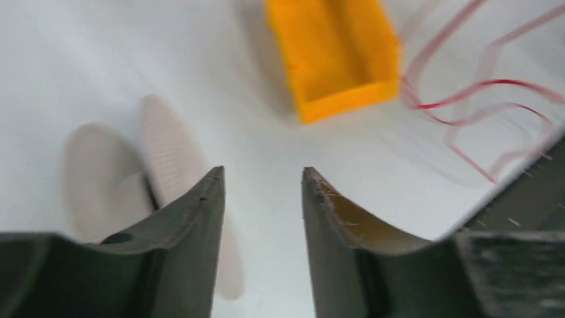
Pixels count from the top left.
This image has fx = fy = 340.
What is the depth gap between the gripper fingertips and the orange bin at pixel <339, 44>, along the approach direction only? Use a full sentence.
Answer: Depth-wise, along the approach, the orange bin at pixel <339, 44> lies in front of the fingers by 28.6 cm.
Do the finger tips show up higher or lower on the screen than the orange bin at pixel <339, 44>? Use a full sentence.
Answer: In the picture, the finger tips appear lower than the orange bin at pixel <339, 44>.
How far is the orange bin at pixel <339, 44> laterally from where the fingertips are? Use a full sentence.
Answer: Lining my fingers up with the orange bin at pixel <339, 44> takes a sideways move of 9.6 cm to the right.
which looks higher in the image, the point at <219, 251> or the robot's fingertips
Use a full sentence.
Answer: The robot's fingertips are higher in the image.
